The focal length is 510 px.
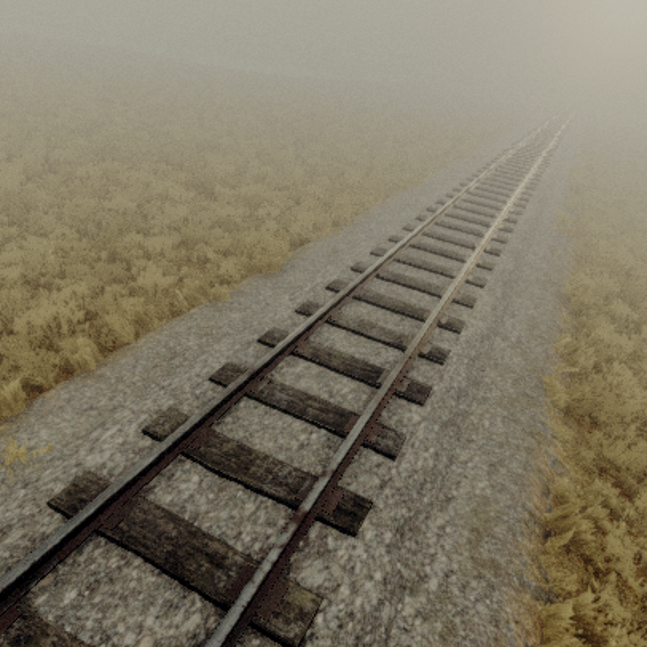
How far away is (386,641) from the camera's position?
437 centimetres

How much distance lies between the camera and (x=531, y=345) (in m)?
8.68

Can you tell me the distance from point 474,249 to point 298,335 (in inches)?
251

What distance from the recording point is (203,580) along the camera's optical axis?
4439mm

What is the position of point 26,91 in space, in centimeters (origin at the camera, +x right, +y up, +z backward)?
(-1352, 1071, -2319)

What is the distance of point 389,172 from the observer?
18.9 metres

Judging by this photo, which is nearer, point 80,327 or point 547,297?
point 80,327

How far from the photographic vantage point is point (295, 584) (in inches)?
176

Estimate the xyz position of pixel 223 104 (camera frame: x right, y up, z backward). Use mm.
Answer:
(-5868, 13090, -29264)

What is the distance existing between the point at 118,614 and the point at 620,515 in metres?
5.49

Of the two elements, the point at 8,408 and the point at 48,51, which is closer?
the point at 8,408

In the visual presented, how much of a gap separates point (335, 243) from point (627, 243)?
9736mm

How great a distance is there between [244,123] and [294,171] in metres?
8.52

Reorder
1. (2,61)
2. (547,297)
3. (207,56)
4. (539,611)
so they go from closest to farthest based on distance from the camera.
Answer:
(539,611) < (547,297) < (2,61) < (207,56)

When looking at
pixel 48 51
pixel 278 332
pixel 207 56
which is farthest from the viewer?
pixel 207 56

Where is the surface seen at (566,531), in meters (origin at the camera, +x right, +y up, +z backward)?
(2.65, -2.21, -5.68)

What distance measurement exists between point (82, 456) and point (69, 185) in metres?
9.83

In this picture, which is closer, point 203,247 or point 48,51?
point 203,247

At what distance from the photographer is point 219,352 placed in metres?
7.23

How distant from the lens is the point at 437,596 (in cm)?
473

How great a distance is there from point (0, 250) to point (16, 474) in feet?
21.7
